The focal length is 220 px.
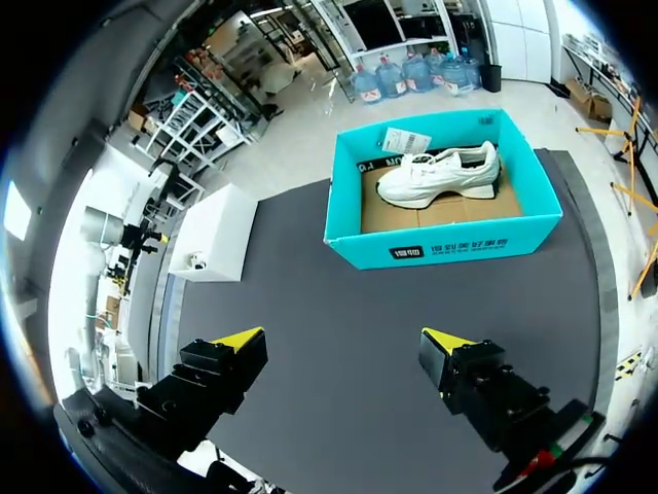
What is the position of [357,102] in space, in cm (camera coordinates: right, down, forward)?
(16.4, -178.7, 210.3)

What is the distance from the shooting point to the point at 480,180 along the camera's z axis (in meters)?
0.362

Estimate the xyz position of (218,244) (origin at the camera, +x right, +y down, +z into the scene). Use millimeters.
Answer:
(-378, -27, 575)

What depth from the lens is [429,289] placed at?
0.403 m

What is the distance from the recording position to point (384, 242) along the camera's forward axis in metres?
0.338

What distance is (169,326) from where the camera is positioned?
2.715 ft

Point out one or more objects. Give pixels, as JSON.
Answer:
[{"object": "white box", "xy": [211, 232]}]

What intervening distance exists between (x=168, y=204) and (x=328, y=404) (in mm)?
4598

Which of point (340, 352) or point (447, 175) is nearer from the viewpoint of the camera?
point (447, 175)

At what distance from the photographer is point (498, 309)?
326 millimetres

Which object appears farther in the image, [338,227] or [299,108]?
[299,108]

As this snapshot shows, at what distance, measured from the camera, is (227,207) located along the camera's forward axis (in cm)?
61.8

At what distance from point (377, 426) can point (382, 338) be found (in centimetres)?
20.0

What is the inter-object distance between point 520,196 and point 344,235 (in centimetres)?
40.3

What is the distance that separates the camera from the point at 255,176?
238.4cm

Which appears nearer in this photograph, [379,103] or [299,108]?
[379,103]

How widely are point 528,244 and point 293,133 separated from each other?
109.59 inches

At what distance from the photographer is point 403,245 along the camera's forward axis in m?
0.345
